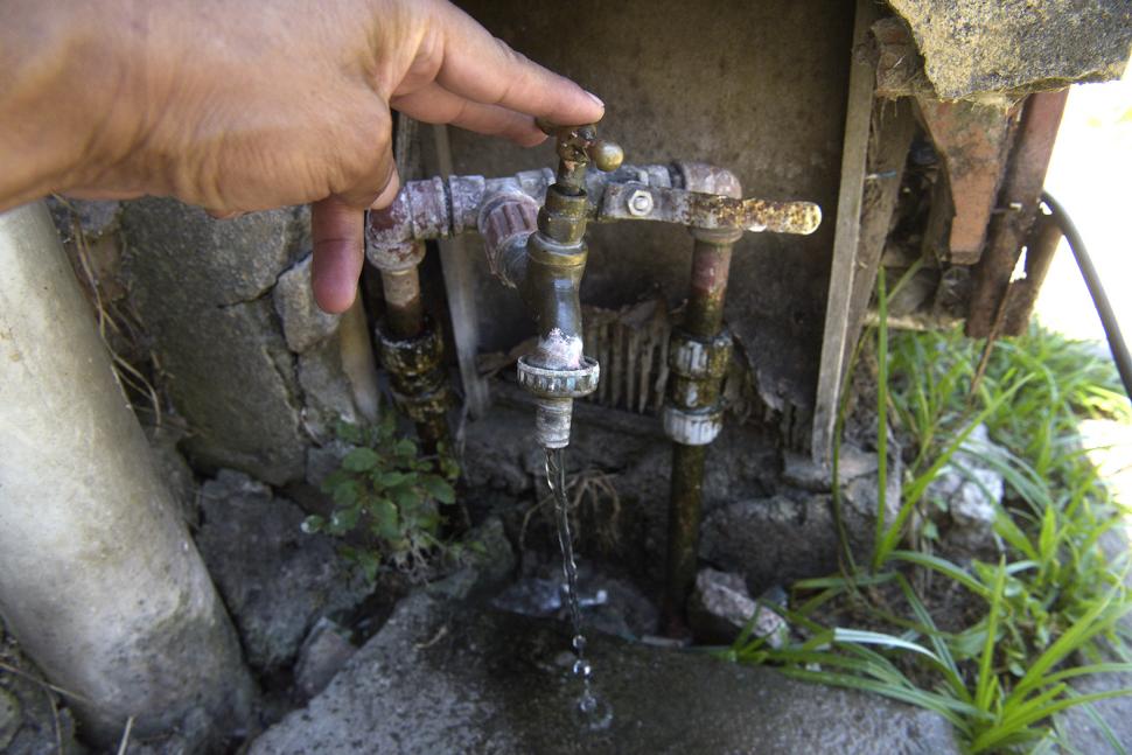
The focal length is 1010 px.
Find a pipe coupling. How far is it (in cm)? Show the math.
Pixel: (416, 372)
Edges: (383, 323), (433, 417)
Size in the image = sqrt((433 - 383)^2 + (417 - 323)^2) = 106 px
Real size: about 7.6 cm
Distance from the camera = focal length * real size / size in the image = 1010 * 7.6 / 106 = 72.4 cm
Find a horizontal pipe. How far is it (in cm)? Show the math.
Pixel: (474, 194)
Edges: (365, 229), (726, 169)
Size in the image = sqrt((726 - 365)^2 + (229 - 169)^2) = 366 px
Real size: about 22.7 cm
Distance from the camera = focal length * real size / size in the image = 1010 * 22.7 / 366 = 62.6 cm
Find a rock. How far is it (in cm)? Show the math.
Pixel: (221, 329)
Edges: (181, 205), (267, 481)
Size in the image = sqrt((267 - 181)^2 + (481 - 205)^2) = 289 px
Real size: about 20.4 cm
Distance from the camera = focal length * real size / size in the image = 1010 * 20.4 / 289 = 71.3 cm
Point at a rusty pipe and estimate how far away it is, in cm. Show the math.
Pixel: (694, 407)
Edges: (673, 631), (712, 232)
Size in the image = sqrt((712 - 673)^2 + (631 - 232)^2) = 401 px
Real size: about 27.8 cm
Distance from the camera = focal length * real size / size in the image = 1010 * 27.8 / 401 = 70.0 cm
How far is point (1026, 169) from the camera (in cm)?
66.1
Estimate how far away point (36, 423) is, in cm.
53.9
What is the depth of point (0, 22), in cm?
38.0
